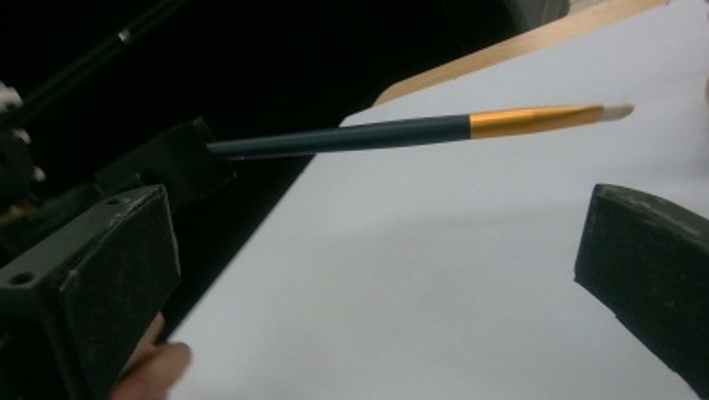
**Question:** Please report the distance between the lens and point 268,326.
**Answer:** 34.4 centimetres

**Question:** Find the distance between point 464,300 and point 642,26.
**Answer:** 27.1 centimetres

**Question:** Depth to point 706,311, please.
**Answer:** 6.7 centimetres

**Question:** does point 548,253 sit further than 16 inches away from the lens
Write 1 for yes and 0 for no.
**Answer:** 0

